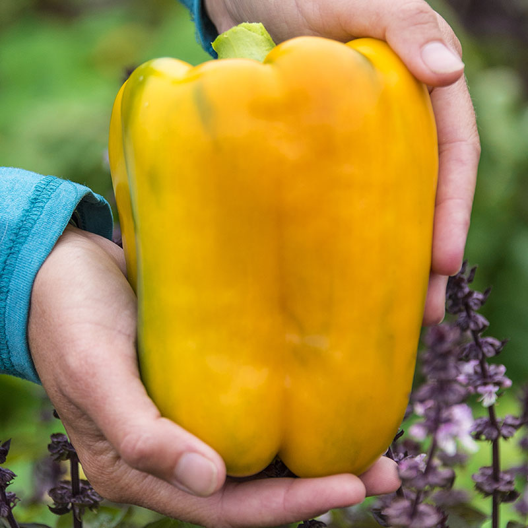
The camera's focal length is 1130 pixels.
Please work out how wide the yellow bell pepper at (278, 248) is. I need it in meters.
0.111

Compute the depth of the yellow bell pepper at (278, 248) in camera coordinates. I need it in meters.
0.416

